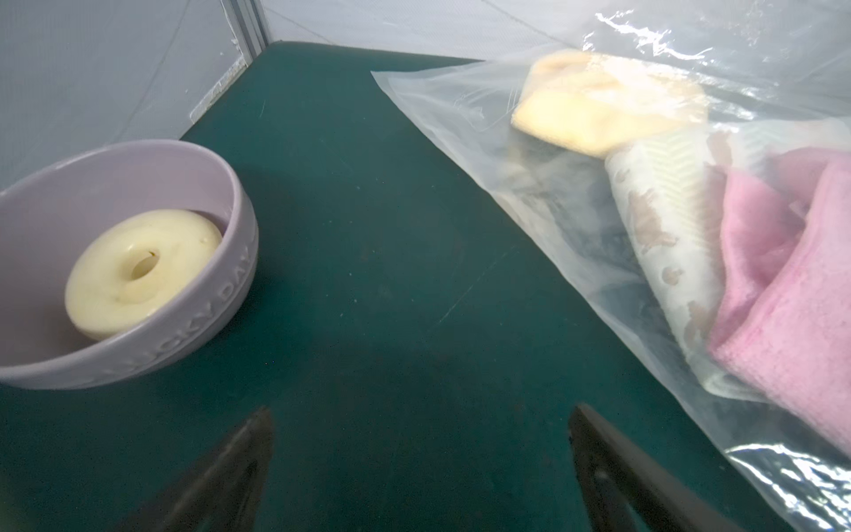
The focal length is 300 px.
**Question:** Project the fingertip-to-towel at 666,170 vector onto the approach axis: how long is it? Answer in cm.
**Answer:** 13.2 cm

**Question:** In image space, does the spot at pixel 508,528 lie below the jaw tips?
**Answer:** yes

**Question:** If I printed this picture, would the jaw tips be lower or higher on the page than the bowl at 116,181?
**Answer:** lower

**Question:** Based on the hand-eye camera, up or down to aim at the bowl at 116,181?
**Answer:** up

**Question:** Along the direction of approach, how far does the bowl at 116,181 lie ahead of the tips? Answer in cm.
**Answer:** 10.7 cm

